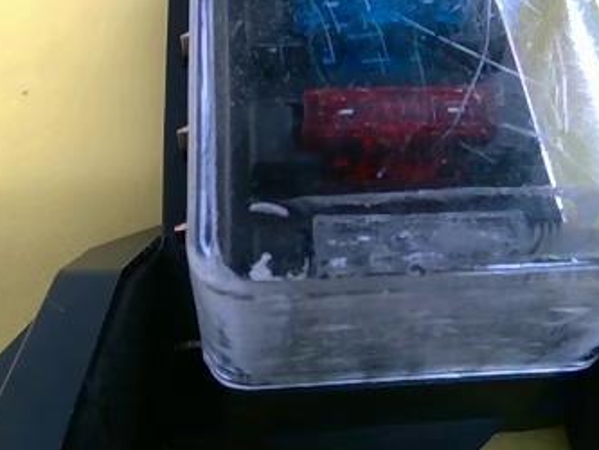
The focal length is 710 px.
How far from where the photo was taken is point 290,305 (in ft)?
0.20

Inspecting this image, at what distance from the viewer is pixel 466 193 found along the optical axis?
62mm

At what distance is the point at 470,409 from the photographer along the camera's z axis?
0.259 ft

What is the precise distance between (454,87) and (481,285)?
21 millimetres

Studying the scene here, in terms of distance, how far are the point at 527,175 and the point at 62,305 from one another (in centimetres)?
4.5

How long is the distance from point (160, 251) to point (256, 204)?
23mm

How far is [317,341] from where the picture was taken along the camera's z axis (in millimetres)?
67

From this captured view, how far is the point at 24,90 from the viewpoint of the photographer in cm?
11.5

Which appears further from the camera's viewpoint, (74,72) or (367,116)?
(74,72)

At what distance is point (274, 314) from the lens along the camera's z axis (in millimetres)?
62

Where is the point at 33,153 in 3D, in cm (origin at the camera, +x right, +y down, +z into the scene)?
(-4.1, -1.1, 10.9)

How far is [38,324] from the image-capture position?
6.7 centimetres

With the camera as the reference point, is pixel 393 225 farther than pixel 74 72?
No

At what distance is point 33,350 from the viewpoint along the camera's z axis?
65mm

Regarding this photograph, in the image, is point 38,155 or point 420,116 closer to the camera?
point 420,116

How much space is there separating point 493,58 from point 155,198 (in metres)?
0.05

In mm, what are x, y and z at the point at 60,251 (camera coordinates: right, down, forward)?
(-34, 4, 102)

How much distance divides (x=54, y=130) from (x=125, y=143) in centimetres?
1.2

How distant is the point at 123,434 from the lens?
0.07 m

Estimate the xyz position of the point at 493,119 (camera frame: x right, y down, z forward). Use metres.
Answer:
(0.018, -0.010, 0.067)
